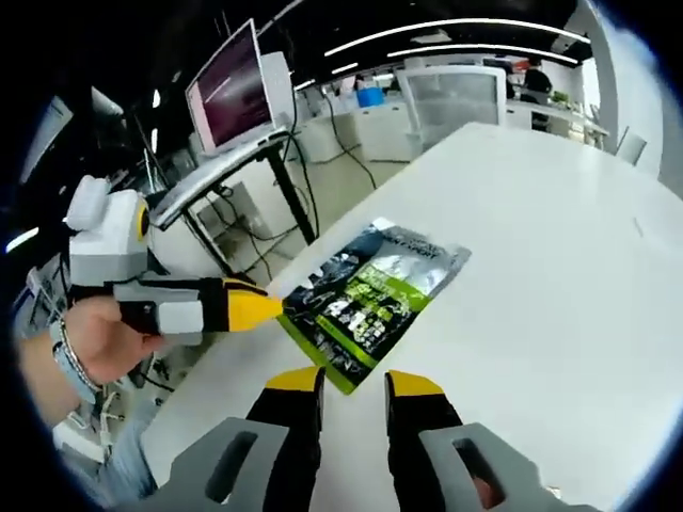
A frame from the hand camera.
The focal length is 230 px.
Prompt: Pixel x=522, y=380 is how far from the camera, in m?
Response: 0.101 m

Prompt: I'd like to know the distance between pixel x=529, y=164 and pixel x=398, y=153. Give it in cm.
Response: 231.2 cm

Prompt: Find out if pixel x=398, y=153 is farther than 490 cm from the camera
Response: no

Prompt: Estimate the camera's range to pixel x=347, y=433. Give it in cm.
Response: 11.2 cm

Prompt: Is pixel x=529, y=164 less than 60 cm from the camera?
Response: yes

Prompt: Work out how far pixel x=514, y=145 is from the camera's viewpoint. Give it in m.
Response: 0.388 m

